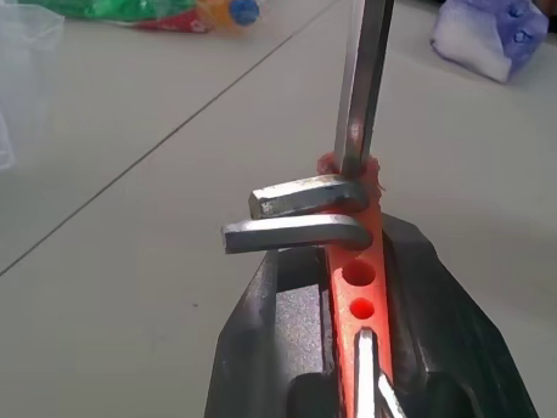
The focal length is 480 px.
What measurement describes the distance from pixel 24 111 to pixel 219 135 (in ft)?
0.42

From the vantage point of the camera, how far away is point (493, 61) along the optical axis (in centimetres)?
47.5

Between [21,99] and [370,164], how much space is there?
28.5cm

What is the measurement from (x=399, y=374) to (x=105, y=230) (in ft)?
0.79

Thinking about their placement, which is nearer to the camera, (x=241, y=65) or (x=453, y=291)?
(x=453, y=291)

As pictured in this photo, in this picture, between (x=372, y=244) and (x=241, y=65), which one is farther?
(x=241, y=65)

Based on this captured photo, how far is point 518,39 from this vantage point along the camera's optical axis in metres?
0.51

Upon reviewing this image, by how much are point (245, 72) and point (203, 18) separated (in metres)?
0.08

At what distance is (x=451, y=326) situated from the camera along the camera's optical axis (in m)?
0.07

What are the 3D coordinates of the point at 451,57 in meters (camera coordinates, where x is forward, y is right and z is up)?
(0.499, 0.185, 0.162)

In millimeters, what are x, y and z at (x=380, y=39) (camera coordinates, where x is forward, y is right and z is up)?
(65, 14, 24)

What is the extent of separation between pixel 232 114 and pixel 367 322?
32.5 cm

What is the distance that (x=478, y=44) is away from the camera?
478 mm

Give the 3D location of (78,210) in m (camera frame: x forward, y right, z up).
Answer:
(0.284, -0.117, -0.001)

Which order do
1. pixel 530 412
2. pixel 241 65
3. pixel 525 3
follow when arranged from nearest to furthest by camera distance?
1. pixel 530 412
2. pixel 241 65
3. pixel 525 3

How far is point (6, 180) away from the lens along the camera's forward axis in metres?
0.30

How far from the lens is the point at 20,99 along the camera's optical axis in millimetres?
295

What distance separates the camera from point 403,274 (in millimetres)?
71

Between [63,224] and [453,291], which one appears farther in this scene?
[63,224]

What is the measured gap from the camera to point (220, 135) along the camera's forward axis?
353 mm

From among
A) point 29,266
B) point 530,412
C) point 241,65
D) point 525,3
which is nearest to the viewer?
point 530,412

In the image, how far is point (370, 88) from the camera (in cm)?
7.1

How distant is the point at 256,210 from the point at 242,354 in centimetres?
2.2
